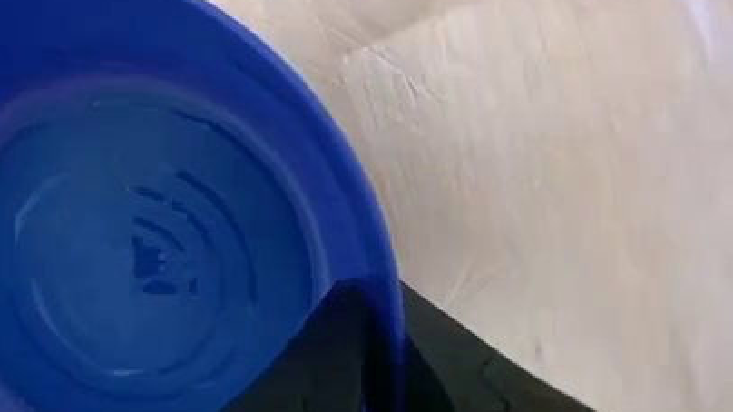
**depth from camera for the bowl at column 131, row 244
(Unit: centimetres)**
12.1

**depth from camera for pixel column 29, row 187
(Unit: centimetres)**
11.8

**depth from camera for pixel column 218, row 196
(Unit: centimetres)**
11.9

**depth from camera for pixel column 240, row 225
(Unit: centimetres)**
12.1

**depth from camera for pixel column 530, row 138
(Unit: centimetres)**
12.7

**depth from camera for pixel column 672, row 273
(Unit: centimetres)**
13.7

